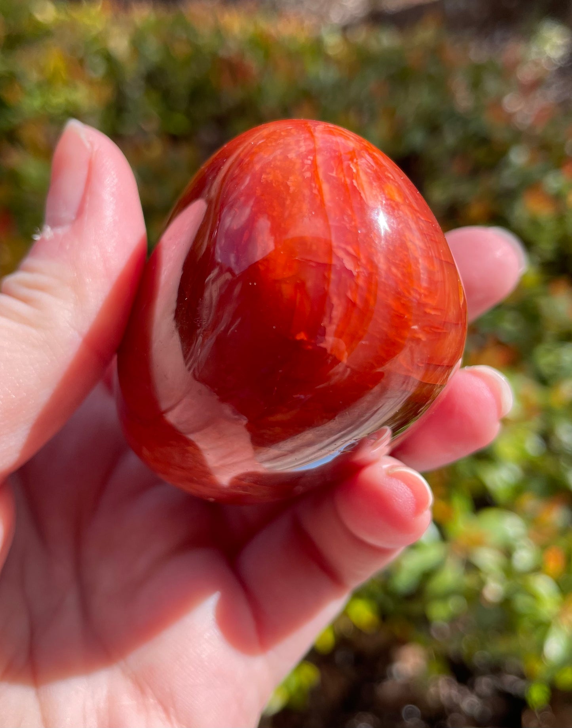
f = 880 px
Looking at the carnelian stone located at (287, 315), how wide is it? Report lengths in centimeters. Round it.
~6 cm.
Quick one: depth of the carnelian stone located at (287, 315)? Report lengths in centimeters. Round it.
~13 cm.
